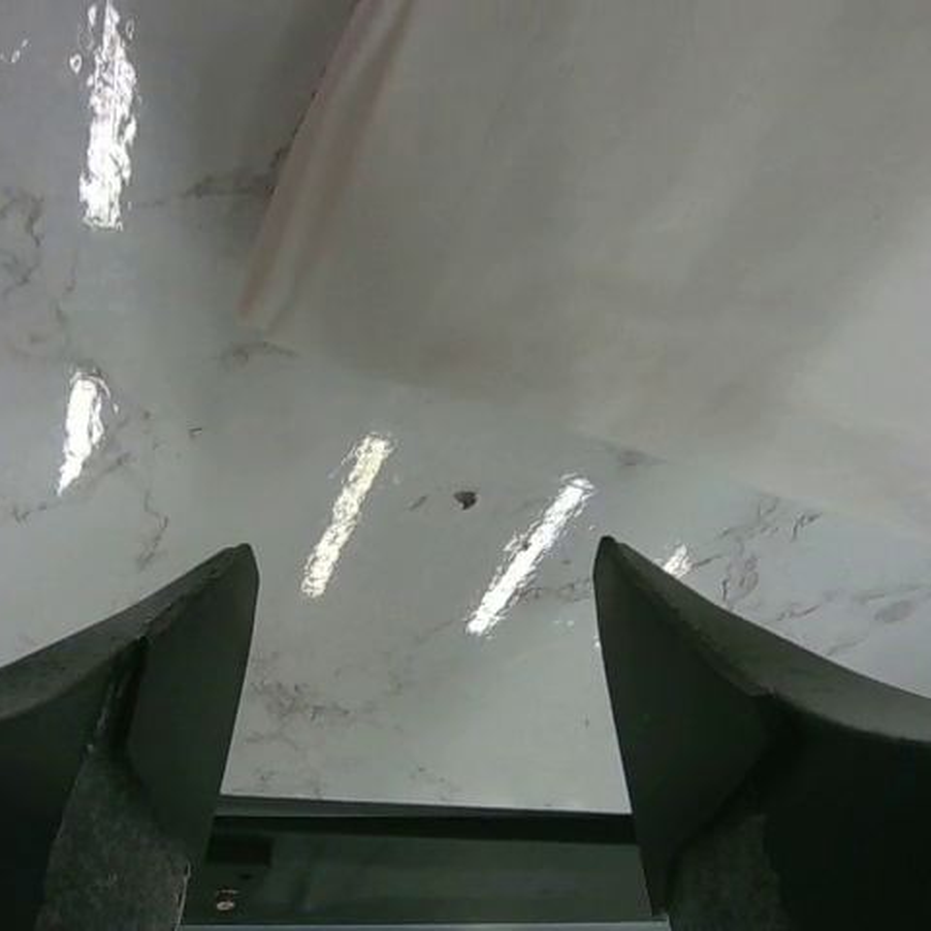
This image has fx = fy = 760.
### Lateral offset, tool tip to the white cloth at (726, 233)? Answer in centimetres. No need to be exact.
6 cm right.

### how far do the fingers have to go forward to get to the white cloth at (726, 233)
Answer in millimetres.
46 mm.

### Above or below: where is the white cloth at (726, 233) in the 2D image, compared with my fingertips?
Above.

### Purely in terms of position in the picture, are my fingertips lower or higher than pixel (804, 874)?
Higher.

